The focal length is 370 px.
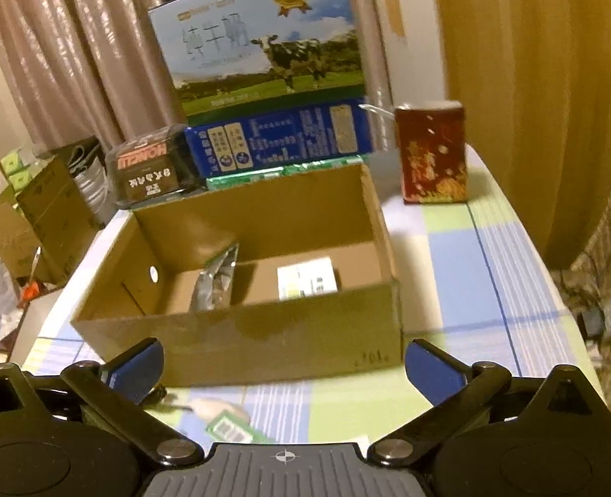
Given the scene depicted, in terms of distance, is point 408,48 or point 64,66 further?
point 64,66

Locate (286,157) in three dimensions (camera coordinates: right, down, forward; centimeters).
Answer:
(-3.0, -14.8, 59.3)

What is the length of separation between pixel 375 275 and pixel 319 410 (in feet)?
0.685

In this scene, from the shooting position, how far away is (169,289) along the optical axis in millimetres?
576

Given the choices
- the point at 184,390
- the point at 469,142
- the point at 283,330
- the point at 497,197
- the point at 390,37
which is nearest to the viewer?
the point at 283,330

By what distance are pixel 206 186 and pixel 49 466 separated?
2.152ft

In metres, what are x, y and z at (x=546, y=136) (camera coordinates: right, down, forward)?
(0.579, -0.266, 0.727)

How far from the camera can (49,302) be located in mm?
924

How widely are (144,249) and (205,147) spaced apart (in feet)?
0.652

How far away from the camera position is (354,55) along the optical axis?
1.536 ft

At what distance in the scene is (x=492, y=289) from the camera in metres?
0.446

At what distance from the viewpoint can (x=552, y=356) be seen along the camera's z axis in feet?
1.138

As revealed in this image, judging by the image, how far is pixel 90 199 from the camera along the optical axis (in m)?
1.552

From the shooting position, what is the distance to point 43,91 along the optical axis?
1524 mm

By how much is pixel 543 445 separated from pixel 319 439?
1.109 feet

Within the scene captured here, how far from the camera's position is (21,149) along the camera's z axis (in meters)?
1.249

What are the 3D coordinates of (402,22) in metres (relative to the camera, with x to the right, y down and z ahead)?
(0.289, -0.645, 0.903)

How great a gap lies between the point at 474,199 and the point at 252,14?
46.1 cm

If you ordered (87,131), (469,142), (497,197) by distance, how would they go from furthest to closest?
(87,131) → (469,142) → (497,197)

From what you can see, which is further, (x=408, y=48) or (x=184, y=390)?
(x=408, y=48)

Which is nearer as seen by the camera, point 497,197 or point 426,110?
point 426,110

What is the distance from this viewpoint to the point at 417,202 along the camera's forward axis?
2.021 ft

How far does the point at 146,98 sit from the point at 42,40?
72.2 cm
